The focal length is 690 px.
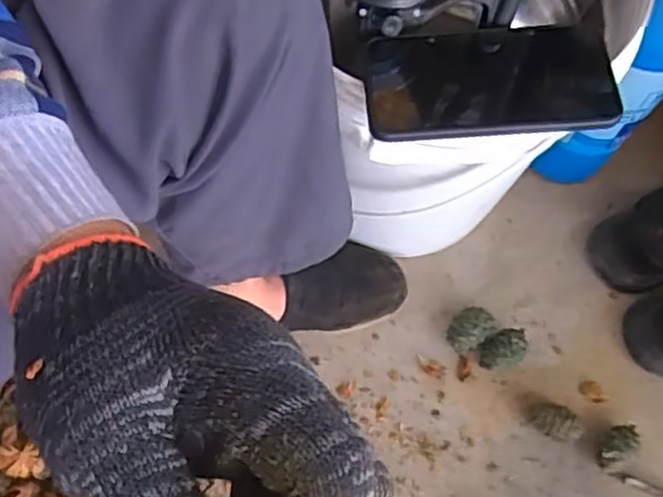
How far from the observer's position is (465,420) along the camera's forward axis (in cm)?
73.9

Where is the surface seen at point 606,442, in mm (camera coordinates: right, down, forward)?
(277, 196, 715)

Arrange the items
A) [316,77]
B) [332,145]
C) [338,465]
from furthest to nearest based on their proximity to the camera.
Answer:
[332,145] → [316,77] → [338,465]

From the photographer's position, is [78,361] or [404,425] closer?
[78,361]

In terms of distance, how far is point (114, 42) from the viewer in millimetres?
299

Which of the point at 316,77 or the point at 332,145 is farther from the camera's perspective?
the point at 332,145

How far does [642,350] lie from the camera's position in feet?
2.464

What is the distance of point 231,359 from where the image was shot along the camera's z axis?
18.8cm

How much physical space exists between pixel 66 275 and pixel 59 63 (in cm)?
12.6

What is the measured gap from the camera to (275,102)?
1.218 ft

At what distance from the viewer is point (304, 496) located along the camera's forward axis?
0.171 m

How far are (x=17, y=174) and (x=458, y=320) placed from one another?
1.835 ft

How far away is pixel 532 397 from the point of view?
74.4 cm

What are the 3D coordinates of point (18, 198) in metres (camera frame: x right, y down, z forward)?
(-0.110, -0.018, 0.238)

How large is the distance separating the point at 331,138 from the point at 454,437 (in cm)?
39.9

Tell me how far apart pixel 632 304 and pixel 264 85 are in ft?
1.912

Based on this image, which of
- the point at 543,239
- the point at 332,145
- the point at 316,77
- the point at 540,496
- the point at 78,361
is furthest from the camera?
the point at 543,239

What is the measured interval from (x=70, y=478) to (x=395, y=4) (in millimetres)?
367

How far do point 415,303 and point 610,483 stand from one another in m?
0.267

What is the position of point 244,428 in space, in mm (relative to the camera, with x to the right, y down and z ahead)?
(-23, 47, 180)

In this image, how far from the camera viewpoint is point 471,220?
70.2 centimetres

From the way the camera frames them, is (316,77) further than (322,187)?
No

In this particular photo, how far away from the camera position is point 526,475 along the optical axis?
2.377ft
